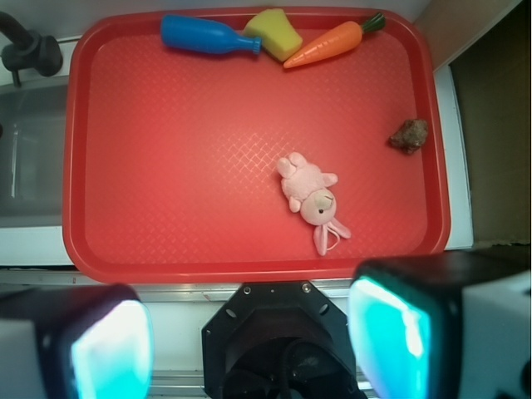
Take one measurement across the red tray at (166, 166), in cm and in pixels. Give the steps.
True size ≈ 42.4 cm
Edge pixels: (64, 147), (442, 146)
Apparent size = √((442 − 64)² + (147 − 146)²) = 378 px
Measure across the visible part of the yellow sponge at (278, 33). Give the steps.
True size ≈ 6.2 cm
Edge pixels: (255, 15), (299, 49)
Apparent size = √((299 − 255)² + (49 − 15)²) = 56 px
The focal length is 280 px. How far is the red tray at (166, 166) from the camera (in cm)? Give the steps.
Depth = focal length × true size / apparent size = 280 × 42.4 / 378 = 31.4 cm
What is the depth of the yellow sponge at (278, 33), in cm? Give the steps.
Depth = focal length × true size / apparent size = 280 × 6.2 / 56 = 31.0 cm
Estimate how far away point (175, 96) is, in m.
0.315
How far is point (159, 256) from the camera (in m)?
0.299
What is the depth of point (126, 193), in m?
0.305
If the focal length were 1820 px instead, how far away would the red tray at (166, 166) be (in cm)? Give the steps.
Depth = focal length × true size / apparent size = 1820 × 42.4 / 378 = 204.1 cm
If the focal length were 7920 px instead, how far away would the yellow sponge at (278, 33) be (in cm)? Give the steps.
Depth = focal length × true size / apparent size = 7920 × 6.2 / 56 = 876.9 cm
